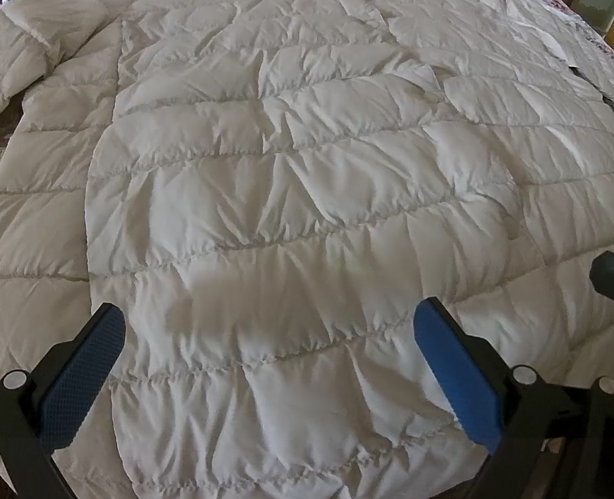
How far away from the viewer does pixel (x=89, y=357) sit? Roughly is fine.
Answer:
Depth: 8 centimeters.
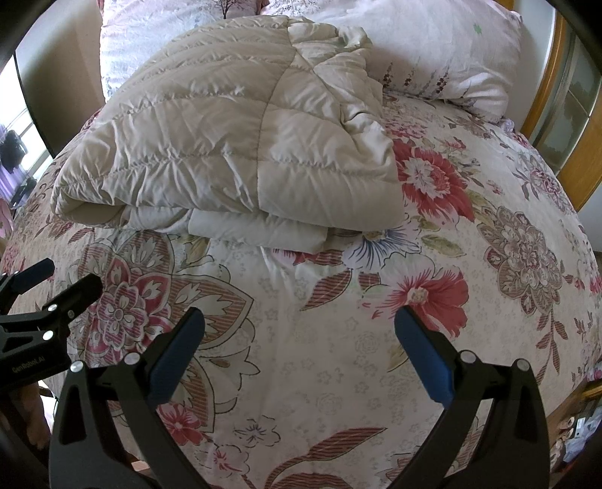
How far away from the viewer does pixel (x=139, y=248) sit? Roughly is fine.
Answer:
Depth: 15 centimeters.
